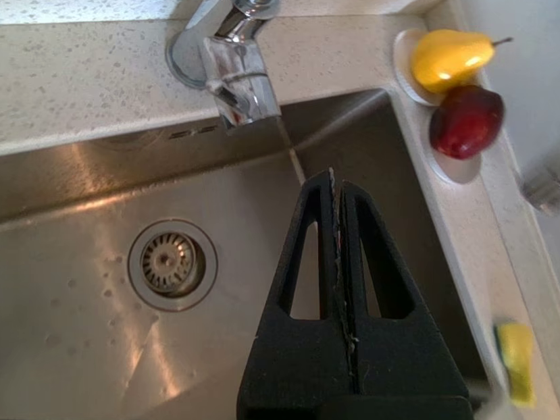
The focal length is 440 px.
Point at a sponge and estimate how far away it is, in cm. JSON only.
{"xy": [512, 332], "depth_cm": 54.3}
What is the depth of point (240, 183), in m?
0.653
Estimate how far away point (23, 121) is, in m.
0.299
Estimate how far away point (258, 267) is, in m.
0.644
